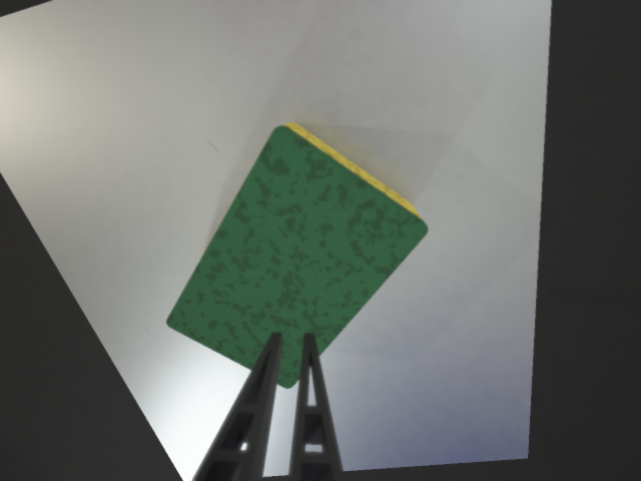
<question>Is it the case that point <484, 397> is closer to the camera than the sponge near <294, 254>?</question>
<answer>no</answer>
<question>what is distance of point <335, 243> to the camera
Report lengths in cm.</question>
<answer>I'd say 11.5 cm.</answer>
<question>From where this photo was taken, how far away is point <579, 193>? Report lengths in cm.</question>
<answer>Point <579, 193> sits about 13.1 cm away.</answer>
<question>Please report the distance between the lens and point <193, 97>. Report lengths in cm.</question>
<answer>I'd estimate 12.6 cm.</answer>
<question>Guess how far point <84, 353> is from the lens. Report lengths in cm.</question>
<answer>It's 18.4 cm away.</answer>
